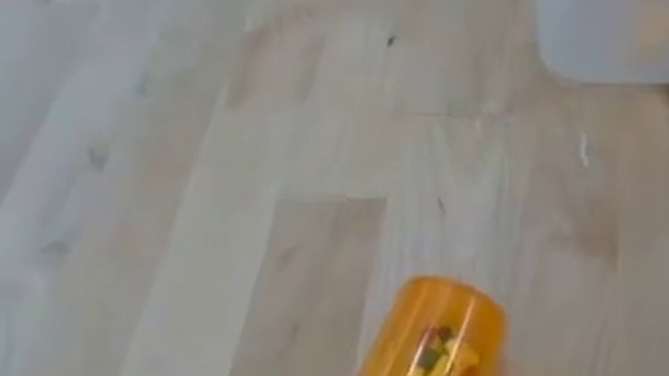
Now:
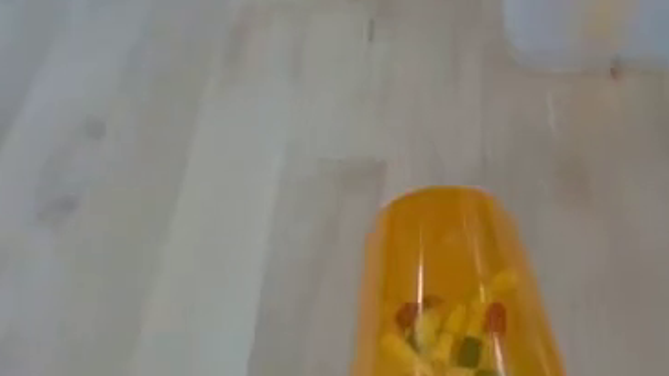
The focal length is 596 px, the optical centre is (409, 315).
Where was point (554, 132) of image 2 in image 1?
[584, 167]
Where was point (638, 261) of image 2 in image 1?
[665, 336]
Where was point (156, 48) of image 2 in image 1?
[168, 63]
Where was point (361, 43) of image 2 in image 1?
[379, 54]
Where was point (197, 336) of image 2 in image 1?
out of view
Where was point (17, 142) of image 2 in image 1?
[27, 168]
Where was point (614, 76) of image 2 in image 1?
[668, 93]
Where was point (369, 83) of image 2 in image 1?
[381, 103]
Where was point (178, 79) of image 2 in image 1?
[185, 99]
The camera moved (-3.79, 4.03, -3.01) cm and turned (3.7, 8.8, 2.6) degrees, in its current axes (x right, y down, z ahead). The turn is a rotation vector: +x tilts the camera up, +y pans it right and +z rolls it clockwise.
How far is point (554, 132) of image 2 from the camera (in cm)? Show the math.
Match in image 1: (584, 167)
Lens distortion: small
Corrected for the turn = (584, 167) rotated by (-3.7, -8.8, -2.6) degrees = (481, 206)
Disparity in y = 206 − 132 = 74 px
Pixels from centre = 206 − 315 = -109 px
Depth = (focal length × move down − pixels from centre × move ahead) / disparity = (596 × 4.03 − (-109) × (-3.01)) / 74 = (2401.88 − 328.09) / 74 = 2073.79 / 74 = 28.0 cm
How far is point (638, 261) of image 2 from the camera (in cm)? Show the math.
Match in image 1: (665, 336)
Lens distortion: small
Corrected for the turn = (665, 336) rotated by (-3.7, -8.8, -2.6) degrees = (565, 364)
Disparity in y = 364 − 261 = 103 px
Pixels from centre = 364 − 315 = 49 px
Depth = (focal length × move down − pixels from centre × move ahead) / disparity = (596 × 4.03 − 49 × (-3.01)) / 103 = (2401.88 − (-147.49)) / 103 = 2549.37 / 103 = 24.8 cm
